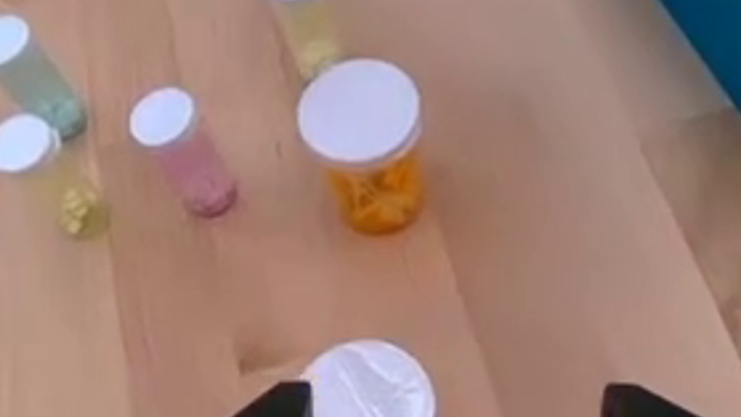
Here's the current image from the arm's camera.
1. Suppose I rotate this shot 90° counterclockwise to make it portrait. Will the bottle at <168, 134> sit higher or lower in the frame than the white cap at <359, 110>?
lower
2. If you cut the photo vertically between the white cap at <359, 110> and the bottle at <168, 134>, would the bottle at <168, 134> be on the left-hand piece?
yes
